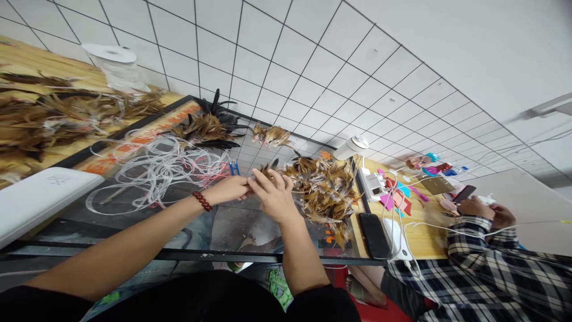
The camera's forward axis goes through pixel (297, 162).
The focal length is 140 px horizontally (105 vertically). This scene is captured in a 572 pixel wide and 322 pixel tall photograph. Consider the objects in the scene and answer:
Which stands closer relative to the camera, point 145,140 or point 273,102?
point 145,140

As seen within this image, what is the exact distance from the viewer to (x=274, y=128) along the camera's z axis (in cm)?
54.5

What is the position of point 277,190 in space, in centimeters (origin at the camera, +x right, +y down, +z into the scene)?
(-4.5, 8.3, 31.4)

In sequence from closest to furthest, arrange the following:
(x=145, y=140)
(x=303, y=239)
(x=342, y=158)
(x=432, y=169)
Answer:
(x=303, y=239) < (x=145, y=140) < (x=342, y=158) < (x=432, y=169)

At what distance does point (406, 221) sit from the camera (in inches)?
24.48

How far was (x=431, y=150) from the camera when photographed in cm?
79.2

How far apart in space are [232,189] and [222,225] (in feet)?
2.994

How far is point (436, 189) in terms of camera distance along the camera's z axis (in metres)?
0.924

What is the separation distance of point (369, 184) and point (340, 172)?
0.260 metres

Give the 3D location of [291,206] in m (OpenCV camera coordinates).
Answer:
(-0.014, 0.131, 0.317)

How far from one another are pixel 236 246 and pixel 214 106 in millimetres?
1045

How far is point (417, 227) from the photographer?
0.610 metres

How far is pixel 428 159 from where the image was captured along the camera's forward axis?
0.740 m

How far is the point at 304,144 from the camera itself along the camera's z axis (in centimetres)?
74.6

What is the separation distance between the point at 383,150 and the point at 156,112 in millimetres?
985

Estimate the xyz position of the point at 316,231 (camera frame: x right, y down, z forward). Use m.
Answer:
(0.052, 0.255, 0.393)

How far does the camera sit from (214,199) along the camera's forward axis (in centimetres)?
25.4

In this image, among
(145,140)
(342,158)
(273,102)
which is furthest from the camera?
(342,158)

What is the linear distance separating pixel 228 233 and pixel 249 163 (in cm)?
62.6

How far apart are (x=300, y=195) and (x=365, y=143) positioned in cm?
41.2

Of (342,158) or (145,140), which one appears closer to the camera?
(145,140)

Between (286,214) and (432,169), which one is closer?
(286,214)

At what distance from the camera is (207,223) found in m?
0.489
